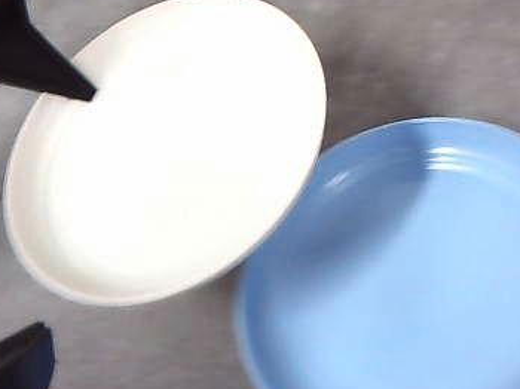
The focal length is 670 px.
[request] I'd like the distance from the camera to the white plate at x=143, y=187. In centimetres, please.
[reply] 39.1
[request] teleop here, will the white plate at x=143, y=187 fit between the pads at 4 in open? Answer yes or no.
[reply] no
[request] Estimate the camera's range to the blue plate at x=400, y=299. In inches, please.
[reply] 14.7
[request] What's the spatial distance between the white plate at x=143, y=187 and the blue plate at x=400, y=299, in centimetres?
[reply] 16.1
